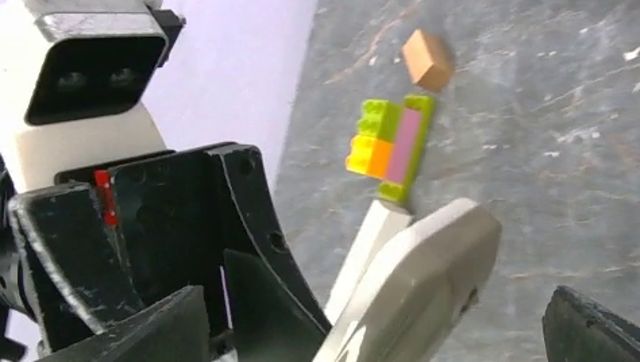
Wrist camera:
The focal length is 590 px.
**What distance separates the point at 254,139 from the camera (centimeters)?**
85.0 cm

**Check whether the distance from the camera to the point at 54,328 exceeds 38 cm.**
nope

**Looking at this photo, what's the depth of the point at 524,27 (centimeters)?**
43.0 cm

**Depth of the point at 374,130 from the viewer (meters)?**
0.492 m

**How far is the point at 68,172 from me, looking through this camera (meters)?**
0.205 m

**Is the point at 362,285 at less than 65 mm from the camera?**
nope

